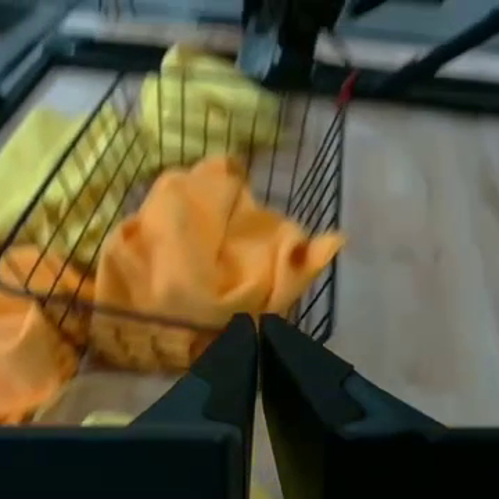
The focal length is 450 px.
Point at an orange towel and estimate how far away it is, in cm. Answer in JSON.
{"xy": [207, 257], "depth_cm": 32.9}
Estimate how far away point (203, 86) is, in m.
0.553
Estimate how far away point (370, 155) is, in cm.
55.6
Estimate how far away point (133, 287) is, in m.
0.353
